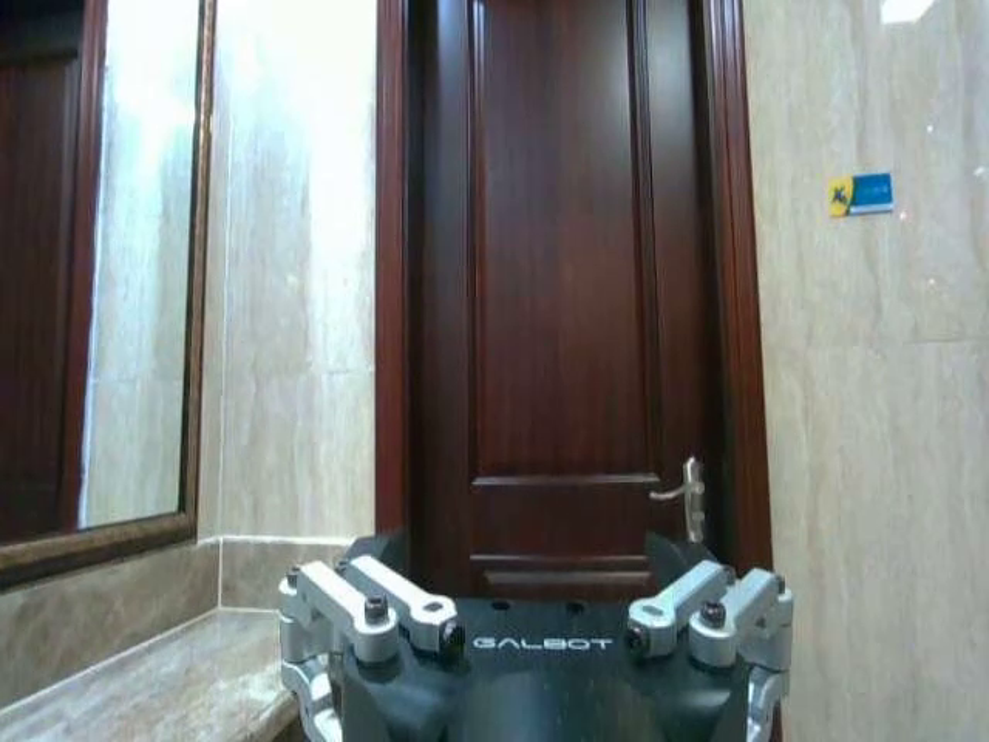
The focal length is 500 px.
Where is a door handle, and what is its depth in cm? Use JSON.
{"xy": [691, 490], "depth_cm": 108.9}
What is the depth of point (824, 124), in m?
1.051
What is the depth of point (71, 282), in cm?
123.8
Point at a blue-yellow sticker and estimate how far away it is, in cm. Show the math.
Location: (853, 194)
Endpoints: (830, 198), (891, 191)
Span in pixels = √((891 - 830)² + (198 - 191)²) = 61 px
Real span ≈ 11.9 cm
Distance from the camera = focal length · real span / span in pixels = 500 · 11.9 / 61 = 97.5 cm
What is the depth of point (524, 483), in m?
1.158
